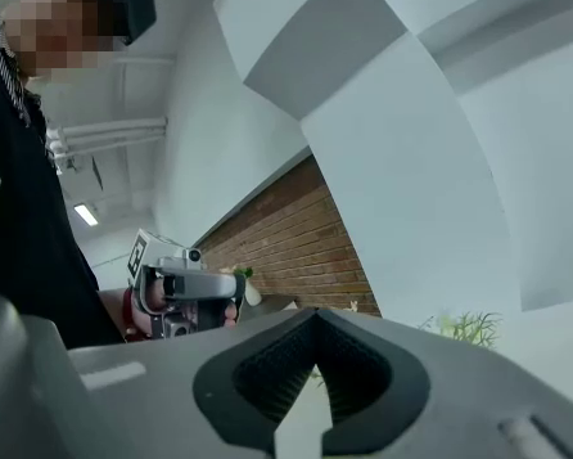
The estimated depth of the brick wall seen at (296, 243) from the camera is 109.2cm.
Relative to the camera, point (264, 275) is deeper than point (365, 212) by 98.4cm.
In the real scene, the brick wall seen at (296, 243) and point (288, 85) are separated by 79.7cm, point to point.
